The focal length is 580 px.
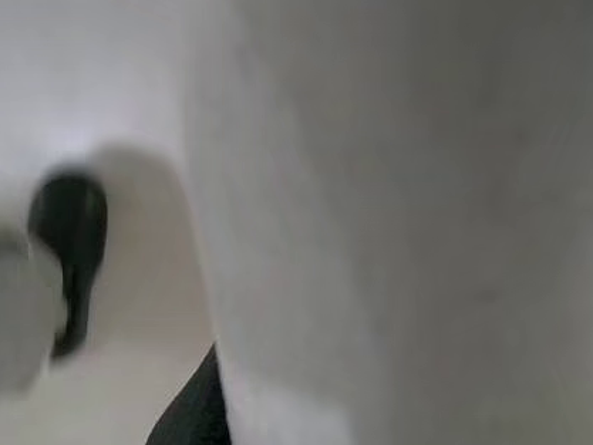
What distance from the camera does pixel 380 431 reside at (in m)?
0.06

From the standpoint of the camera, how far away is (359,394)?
70 mm

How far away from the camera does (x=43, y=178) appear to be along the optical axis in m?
0.57

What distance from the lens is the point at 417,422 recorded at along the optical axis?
0.211 feet

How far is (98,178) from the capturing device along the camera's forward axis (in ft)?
1.94

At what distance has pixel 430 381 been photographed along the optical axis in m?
0.07

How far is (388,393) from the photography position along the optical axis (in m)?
0.07

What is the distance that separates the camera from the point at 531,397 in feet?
0.23
